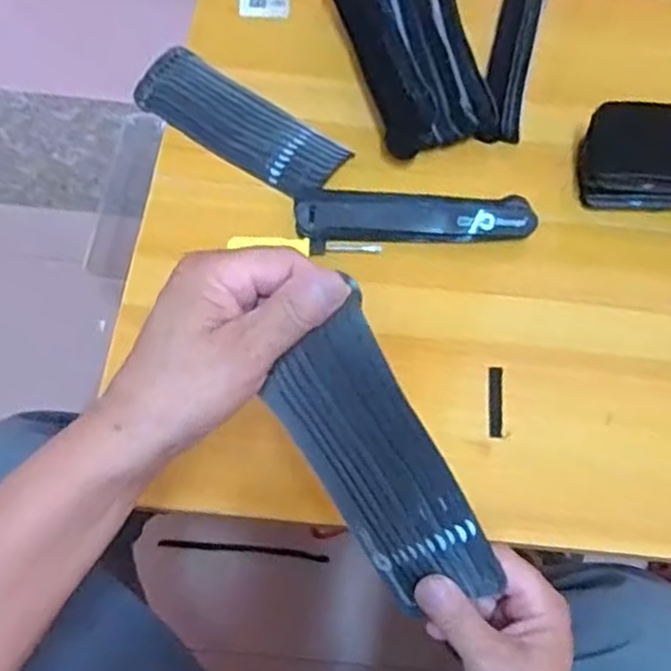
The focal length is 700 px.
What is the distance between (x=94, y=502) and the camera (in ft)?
1.089

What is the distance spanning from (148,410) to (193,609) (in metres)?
0.724

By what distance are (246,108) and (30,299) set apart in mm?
806

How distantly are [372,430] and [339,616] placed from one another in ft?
2.029

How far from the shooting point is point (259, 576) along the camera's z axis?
3.061ft

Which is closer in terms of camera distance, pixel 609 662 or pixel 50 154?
pixel 609 662

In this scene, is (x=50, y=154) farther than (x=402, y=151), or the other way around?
(x=50, y=154)

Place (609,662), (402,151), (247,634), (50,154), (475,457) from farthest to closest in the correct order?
(50,154), (247,634), (402,151), (475,457), (609,662)

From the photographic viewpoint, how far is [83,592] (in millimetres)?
505

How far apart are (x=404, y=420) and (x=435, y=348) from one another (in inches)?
8.20

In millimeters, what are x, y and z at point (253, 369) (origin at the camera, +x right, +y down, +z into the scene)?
(-38, 17, 330)

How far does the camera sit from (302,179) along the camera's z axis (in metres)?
0.644

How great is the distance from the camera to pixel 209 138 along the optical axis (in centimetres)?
66.4

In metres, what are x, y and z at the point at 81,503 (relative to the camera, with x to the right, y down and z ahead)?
(-0.119, 0.080, 0.328)

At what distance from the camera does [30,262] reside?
1.312 m

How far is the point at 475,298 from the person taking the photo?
0.594 meters

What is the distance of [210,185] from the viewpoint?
25.28 inches

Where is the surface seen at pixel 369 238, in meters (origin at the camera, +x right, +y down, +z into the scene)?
(0.031, -0.079, 0.619)

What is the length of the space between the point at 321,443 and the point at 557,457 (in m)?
0.237

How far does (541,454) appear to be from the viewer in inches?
20.76

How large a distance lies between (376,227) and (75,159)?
2.890 ft

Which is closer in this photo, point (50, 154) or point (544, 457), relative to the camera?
point (544, 457)

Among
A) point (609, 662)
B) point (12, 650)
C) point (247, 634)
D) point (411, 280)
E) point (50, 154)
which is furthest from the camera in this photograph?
point (50, 154)
